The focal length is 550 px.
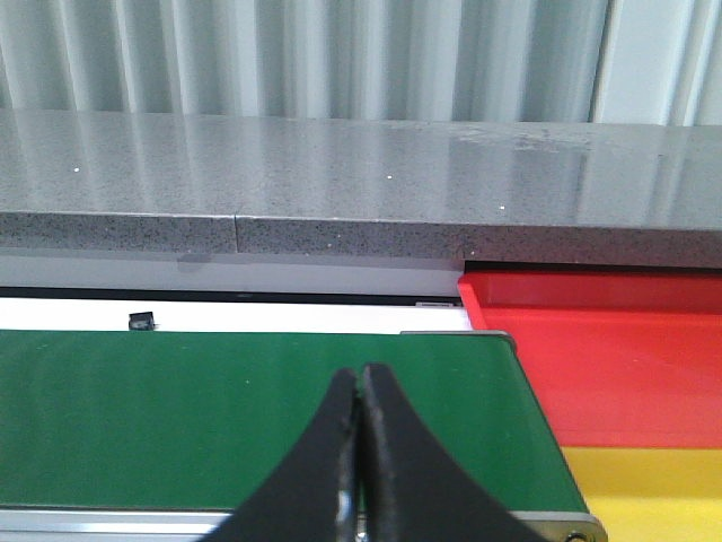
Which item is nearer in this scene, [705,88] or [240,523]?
[240,523]

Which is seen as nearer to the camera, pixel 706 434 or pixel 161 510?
pixel 161 510

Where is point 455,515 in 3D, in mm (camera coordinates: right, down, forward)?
(11, 30, 65)

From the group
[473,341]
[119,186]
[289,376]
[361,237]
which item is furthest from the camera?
[119,186]

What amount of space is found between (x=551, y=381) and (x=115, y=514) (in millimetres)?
326

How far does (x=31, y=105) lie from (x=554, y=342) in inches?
37.90

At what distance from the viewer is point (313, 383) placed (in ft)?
1.079

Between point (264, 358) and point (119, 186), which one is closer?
point (264, 358)

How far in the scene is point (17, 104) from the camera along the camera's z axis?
98.0 cm

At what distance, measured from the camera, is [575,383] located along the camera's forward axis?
0.441 m

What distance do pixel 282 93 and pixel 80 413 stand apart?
77.6cm

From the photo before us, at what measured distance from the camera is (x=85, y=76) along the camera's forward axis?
96.5 centimetres

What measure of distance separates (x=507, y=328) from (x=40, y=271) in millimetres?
468

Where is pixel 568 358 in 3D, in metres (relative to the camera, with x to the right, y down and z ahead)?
(0.179, 0.085, 0.474)

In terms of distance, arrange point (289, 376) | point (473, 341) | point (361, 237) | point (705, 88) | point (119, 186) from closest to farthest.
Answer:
point (289, 376), point (473, 341), point (361, 237), point (119, 186), point (705, 88)

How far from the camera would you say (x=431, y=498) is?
6.9 cm

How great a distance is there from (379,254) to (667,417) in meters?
0.268

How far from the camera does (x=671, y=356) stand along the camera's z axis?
47.7 centimetres

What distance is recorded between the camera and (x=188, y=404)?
310mm

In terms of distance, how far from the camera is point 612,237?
51.3 centimetres

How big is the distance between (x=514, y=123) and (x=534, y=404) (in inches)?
29.47

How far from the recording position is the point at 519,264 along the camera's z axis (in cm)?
54.8

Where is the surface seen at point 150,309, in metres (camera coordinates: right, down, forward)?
(-0.204, 0.051, 0.550)
